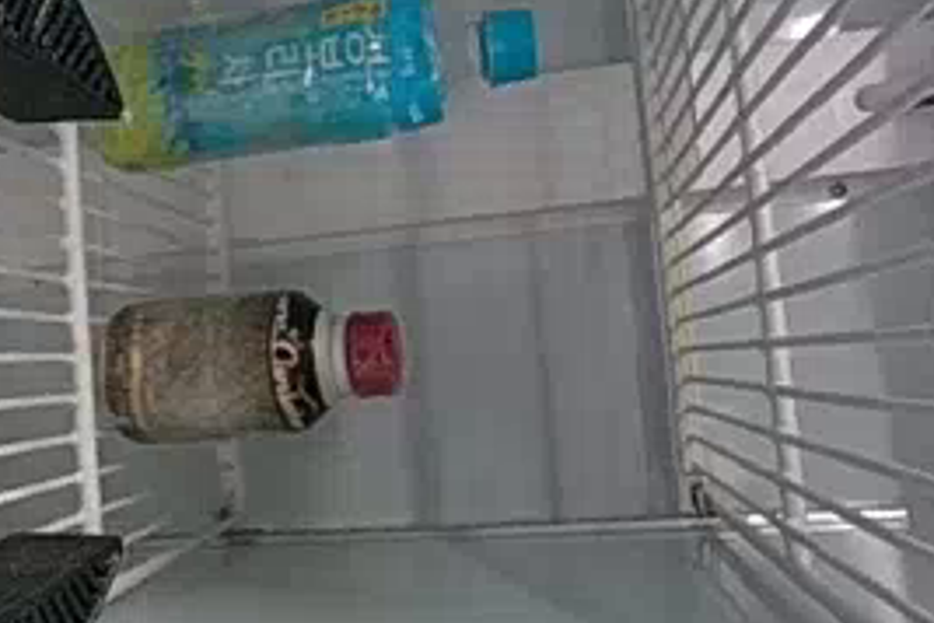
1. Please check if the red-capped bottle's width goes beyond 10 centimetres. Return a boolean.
false
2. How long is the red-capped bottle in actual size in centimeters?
13
